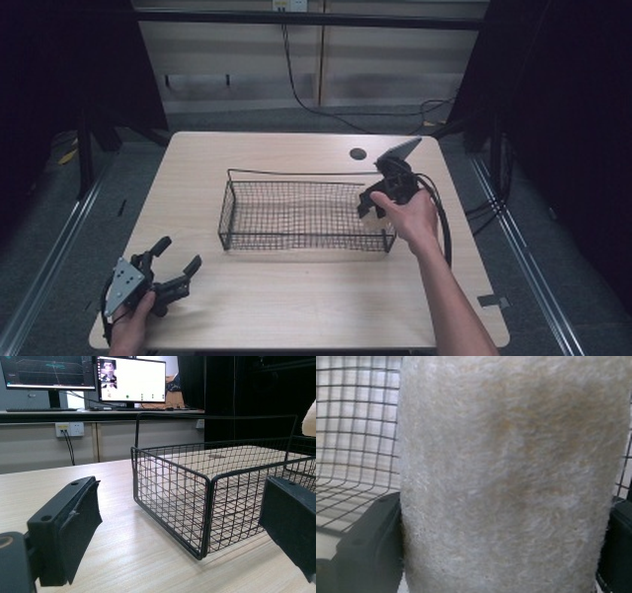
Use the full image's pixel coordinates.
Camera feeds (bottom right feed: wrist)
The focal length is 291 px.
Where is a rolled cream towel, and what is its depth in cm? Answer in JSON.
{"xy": [509, 487], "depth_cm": 6.4}
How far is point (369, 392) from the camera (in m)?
0.23
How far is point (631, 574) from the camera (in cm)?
7.7
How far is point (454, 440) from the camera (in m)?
0.06
